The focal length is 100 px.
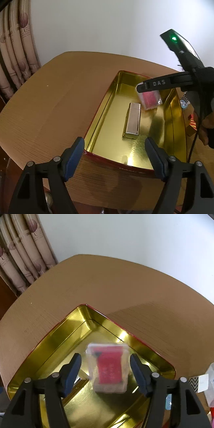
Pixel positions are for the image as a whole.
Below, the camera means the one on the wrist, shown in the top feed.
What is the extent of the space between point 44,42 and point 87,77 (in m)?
0.553

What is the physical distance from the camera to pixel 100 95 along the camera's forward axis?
277 millimetres

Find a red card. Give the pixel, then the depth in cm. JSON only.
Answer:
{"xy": [151, 99], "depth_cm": 22.1}

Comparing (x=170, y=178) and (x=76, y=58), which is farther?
(x=76, y=58)

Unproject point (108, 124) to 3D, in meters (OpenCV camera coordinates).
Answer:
(0.004, 0.037, 0.217)

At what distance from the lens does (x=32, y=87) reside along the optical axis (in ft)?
1.016

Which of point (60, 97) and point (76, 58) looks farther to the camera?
point (76, 58)

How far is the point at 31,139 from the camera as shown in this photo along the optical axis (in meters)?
0.186

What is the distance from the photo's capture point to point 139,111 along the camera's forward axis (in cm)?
21.2

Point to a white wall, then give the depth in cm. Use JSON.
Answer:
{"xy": [99, 24], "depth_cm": 39.2}

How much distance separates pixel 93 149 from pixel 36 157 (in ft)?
0.437

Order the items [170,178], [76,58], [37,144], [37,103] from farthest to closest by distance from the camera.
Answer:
1. [76,58]
2. [37,103]
3. [37,144]
4. [170,178]

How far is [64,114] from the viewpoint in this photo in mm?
234

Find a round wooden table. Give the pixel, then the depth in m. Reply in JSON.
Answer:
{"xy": [49, 107], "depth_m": 0.249}

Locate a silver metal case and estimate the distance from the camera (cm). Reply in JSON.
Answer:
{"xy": [132, 121], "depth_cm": 19.7}

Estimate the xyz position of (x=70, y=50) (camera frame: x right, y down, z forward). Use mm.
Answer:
(-237, -356, 540)

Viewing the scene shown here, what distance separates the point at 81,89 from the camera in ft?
0.963

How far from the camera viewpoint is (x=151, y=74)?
370mm

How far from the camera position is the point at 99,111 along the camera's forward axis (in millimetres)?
190

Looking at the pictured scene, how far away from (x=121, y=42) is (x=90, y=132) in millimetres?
472

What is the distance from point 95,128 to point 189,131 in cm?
22.4

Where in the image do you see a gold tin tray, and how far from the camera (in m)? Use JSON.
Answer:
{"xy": [99, 118], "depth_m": 0.194}
